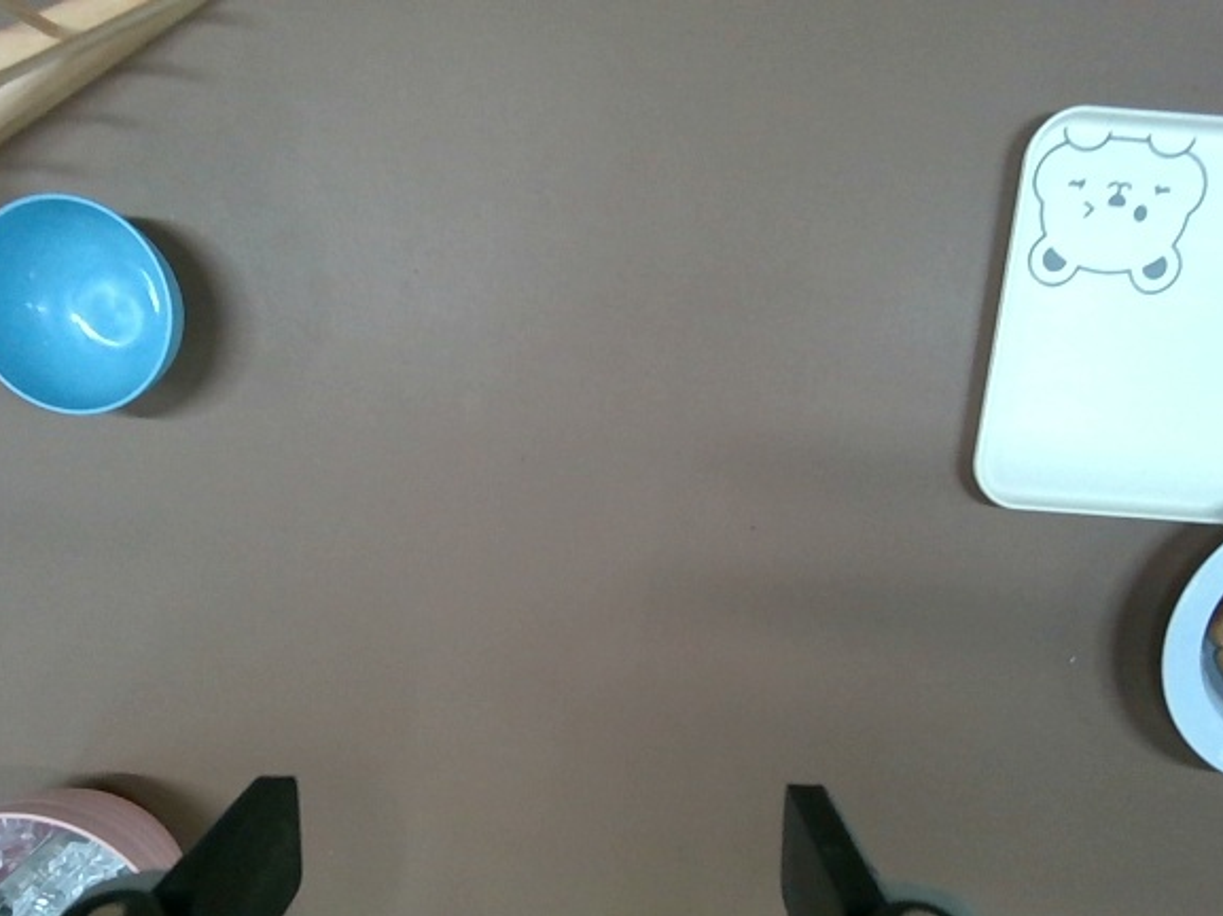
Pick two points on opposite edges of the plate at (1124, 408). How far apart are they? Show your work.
Actual span ~ 27.1 cm
Opposite edges: (1118, 513), (1148, 112)
Span in the image = sqrt((1148 - 1118)**2 + (513 - 112)**2) = 402 px
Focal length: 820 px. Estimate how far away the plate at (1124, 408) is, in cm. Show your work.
Depth = focal length * actual span / span in the image = 820 * 27.1 / 402 = 55.3 cm
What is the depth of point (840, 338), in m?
0.569
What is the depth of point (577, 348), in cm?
57.1
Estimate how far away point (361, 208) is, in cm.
55.3
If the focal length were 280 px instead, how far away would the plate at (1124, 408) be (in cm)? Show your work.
Depth = focal length * actual span / span in the image = 280 * 27.1 / 402 = 18.9 cm
